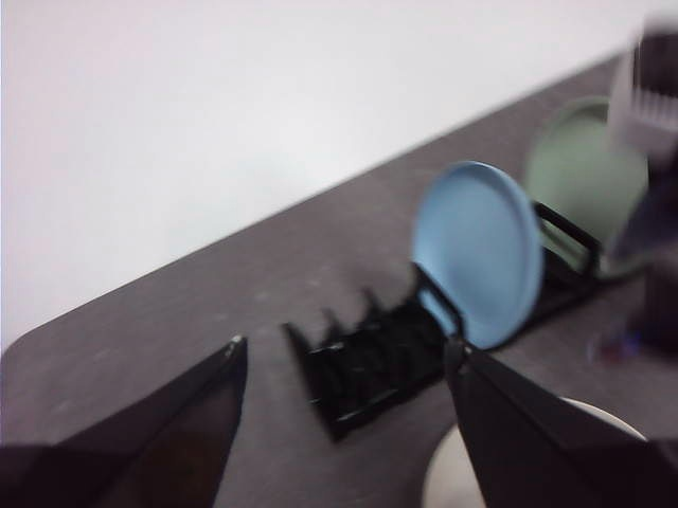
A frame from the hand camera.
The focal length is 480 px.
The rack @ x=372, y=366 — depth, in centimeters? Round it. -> ~54 cm
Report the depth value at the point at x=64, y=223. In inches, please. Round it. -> ~30 in
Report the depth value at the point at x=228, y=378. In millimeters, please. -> ~111 mm
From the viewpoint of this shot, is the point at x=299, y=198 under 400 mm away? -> no
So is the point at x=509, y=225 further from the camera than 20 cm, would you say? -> yes
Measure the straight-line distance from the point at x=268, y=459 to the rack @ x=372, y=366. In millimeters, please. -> ~149 mm
